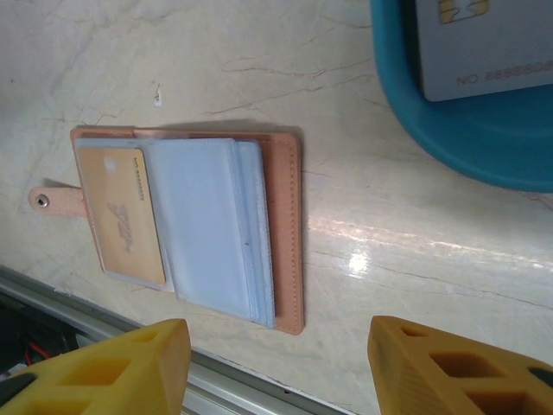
I'm trying to figure out if the card holder seen at <282, 233> or the tan card seen at <125, 216> is closer to the camera. Which?
=> card holder
Estimate how far from the lens the pale card seen at <484, 43> is. Give it in cm. No need to be exact. Just the number.
=> 9
What's the camera depth reading for the point at <105, 111>, in cm? No need to be exact. Just the number.
=> 20
the depth at the point at <331, 155>, in cm? No need to be exact. Just the number.
=> 14
How far back from the lens is the blue tray seen at <467, 137>, in cm? No need to be exact. Just the number.
=> 10
